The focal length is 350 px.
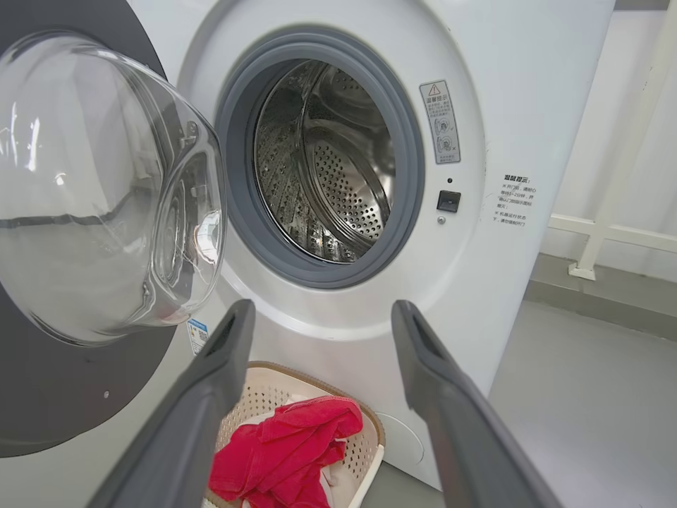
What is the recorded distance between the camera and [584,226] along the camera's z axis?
3.342ft

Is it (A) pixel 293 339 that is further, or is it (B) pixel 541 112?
(A) pixel 293 339

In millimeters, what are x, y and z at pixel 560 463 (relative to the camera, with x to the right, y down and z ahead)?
(378, 358, 608)

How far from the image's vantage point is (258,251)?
1.832ft

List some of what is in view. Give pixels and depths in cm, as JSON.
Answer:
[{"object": "white railing", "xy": [659, 242], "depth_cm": 96.9}]

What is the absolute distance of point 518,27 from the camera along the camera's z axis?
288 millimetres

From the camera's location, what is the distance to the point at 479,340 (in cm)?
40.3

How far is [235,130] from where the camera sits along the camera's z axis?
0.51 m

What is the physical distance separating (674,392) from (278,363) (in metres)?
0.88

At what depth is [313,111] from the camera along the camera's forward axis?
737 mm

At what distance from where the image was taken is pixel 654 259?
1.10 meters

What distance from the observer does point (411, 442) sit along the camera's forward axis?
1.675 feet

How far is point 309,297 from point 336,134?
391 mm

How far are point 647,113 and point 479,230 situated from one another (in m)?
0.85

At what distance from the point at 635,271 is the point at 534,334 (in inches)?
18.07

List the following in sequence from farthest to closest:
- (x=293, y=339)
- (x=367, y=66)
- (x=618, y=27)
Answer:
(x=618, y=27), (x=293, y=339), (x=367, y=66)

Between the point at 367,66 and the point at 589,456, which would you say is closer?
the point at 367,66

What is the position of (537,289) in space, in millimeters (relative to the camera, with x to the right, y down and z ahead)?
(577, 104, 1061)
